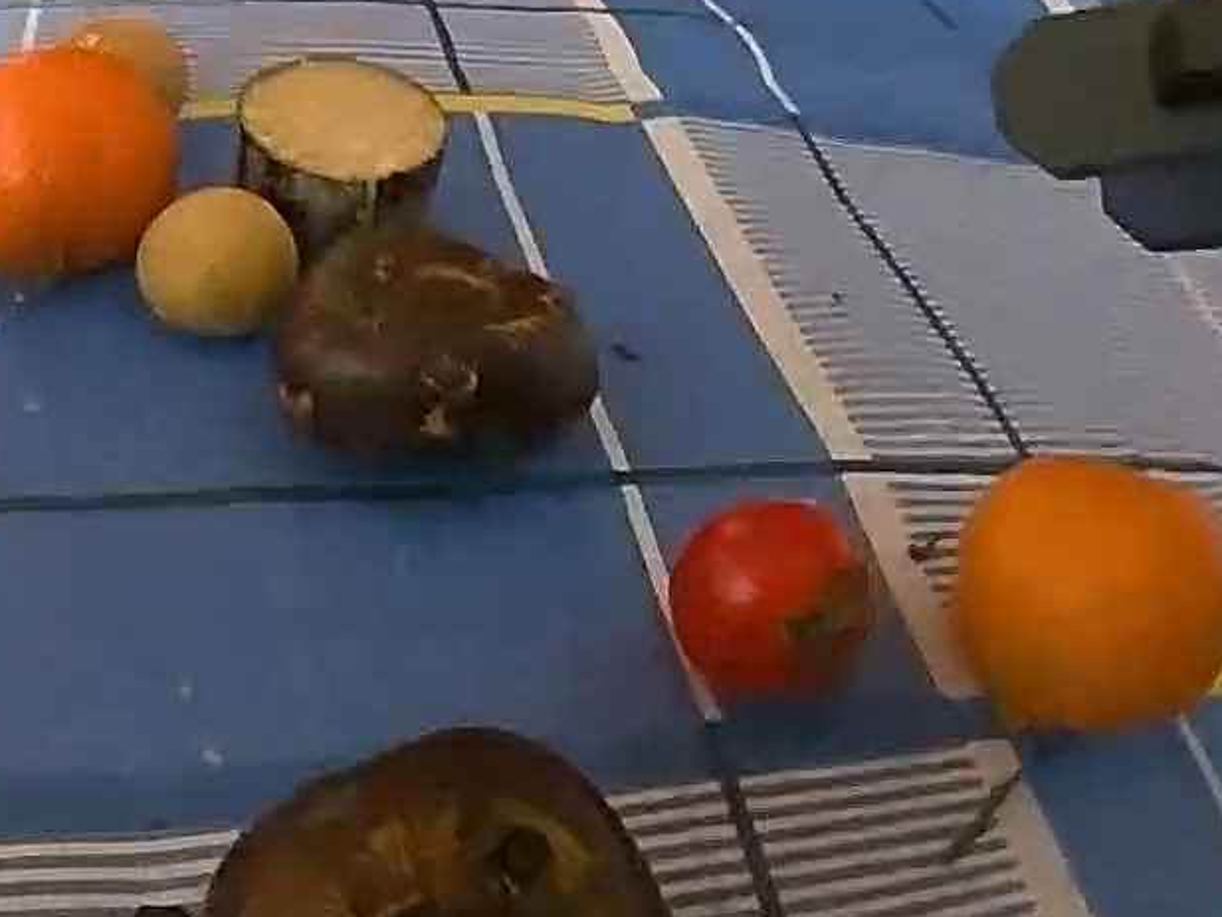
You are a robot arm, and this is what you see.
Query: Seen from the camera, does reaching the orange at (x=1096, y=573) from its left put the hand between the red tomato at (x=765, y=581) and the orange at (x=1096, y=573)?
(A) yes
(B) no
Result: A
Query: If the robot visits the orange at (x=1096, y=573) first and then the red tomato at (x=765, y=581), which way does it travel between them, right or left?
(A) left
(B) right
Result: A
